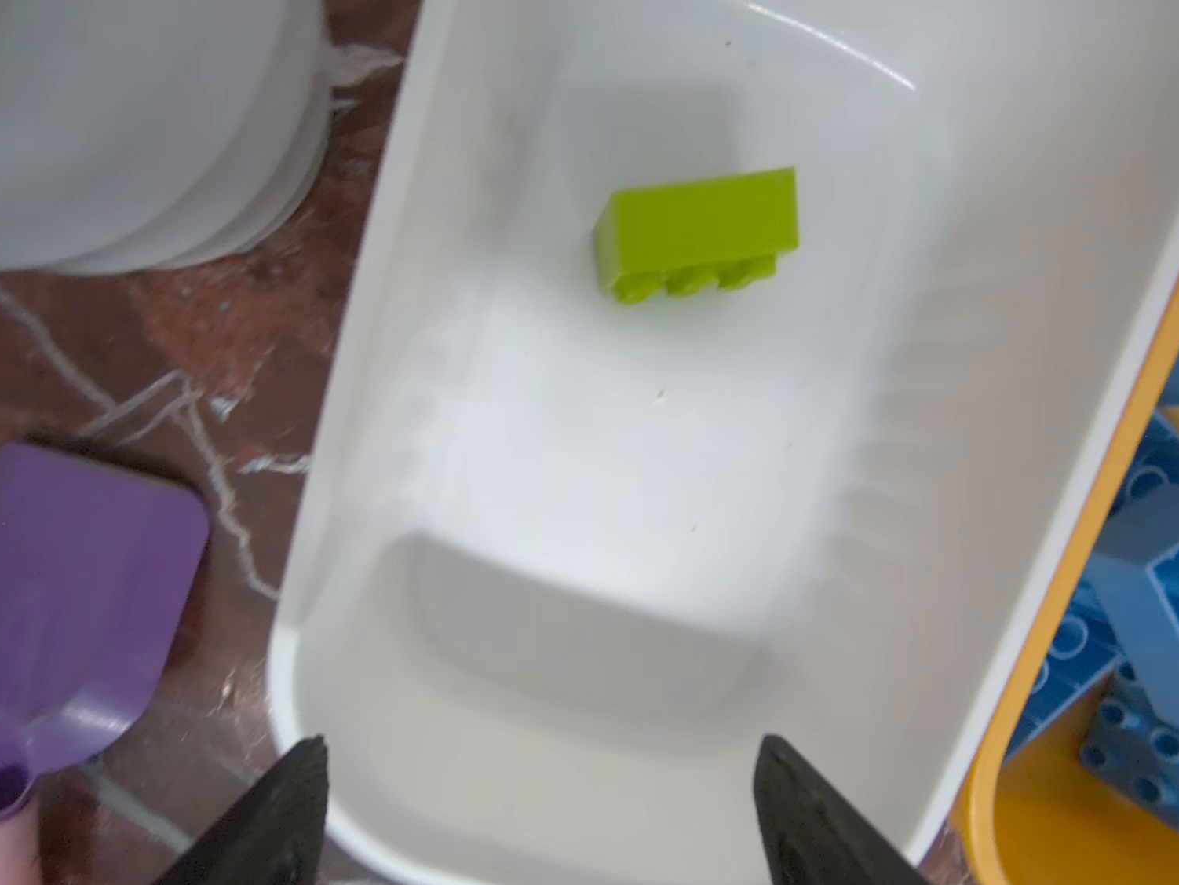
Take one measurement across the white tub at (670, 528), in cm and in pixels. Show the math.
True size ≈ 16.4 cm
Edge pixels: (344, 327), (1080, 506)
Apparent size = √((1080 − 344)² + (506 − 327)²) = 757 px
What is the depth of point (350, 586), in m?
0.13
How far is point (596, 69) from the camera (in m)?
0.16
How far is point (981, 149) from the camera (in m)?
0.15
